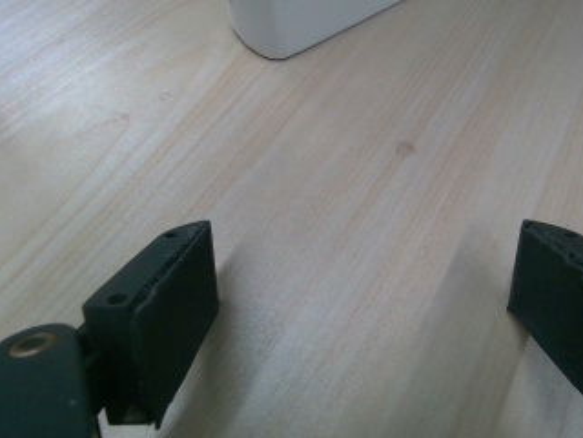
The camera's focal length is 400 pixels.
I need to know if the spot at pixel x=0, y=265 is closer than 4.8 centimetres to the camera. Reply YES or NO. NO
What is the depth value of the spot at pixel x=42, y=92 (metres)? It's 0.147 metres away.
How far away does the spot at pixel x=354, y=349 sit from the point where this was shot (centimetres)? 9.5 centimetres from the camera.
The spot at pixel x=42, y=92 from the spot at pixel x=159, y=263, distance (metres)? approx 0.113 metres
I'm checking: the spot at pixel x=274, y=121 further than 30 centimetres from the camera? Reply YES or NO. NO
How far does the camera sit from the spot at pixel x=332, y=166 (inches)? Roughly 4.8 inches from the viewpoint.
